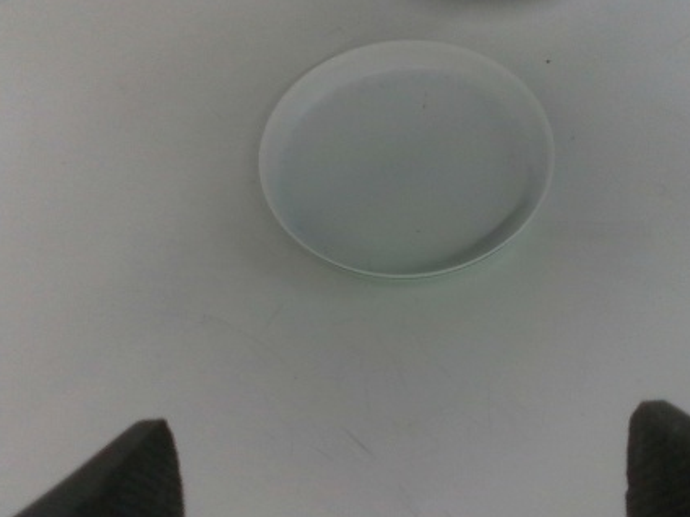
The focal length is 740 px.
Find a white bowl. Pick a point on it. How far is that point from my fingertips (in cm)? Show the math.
Where the fingertips would meet: pixel (409, 470), depth ≈ 11.9 cm
White bowl: pixel (406, 156), depth ≈ 49.9 cm
Forward = object depth − fingertip depth = 49.9 − 11.9 = 38.0 cm
Right of the fingertips ≈ 1.0 cm
Down from the fingertips ≈ -11.4 cm
Distance = √(forward² + right² + down²) = √(38.0² + 1.0² + (-11.4)²) = 39.7 cm
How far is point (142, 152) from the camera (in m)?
0.523
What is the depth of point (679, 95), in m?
0.528
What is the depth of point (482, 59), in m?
0.529
